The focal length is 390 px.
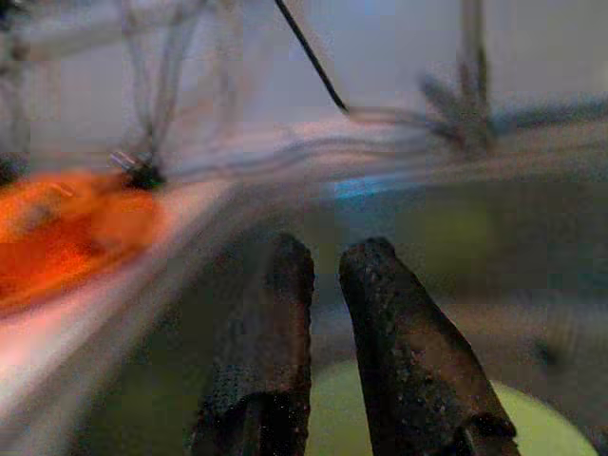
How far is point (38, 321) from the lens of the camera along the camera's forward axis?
10.39 inches

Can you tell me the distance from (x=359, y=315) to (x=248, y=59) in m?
0.412

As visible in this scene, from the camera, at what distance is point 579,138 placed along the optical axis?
0.355 metres

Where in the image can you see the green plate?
[533, 427]

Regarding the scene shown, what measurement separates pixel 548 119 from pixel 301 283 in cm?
41.8

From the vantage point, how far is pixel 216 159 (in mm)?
491

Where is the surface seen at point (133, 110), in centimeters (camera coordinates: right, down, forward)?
(-21.8, -14.3, 48.1)

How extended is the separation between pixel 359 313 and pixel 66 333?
0.240m

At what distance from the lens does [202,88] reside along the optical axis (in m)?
0.453

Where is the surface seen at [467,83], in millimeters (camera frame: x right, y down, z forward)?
(154, -131, 353)

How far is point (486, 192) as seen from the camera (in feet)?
1.139

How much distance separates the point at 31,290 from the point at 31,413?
0.140 metres

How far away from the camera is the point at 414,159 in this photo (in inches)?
15.58

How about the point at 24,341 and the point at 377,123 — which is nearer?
the point at 24,341

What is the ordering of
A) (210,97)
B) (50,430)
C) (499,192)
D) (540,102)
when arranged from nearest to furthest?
(50,430) → (499,192) → (540,102) → (210,97)

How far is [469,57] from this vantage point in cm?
34.5

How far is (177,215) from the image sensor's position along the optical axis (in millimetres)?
402

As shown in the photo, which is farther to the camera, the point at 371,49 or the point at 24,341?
the point at 371,49
